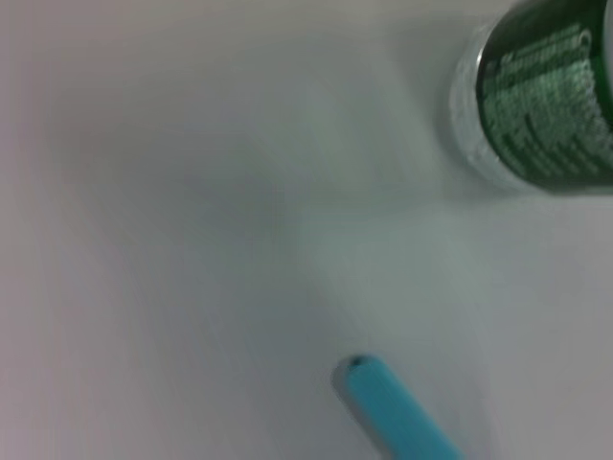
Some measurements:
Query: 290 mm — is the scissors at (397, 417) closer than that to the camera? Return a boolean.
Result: true
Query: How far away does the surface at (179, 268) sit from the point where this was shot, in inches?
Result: roughly 7.2 in
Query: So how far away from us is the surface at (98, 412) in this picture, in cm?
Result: roughly 18.1 cm
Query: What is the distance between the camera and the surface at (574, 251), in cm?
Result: roughly 19.8 cm
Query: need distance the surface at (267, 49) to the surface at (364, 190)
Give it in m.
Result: roughly 0.053 m
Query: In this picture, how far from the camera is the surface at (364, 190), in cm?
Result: roughly 18.8 cm
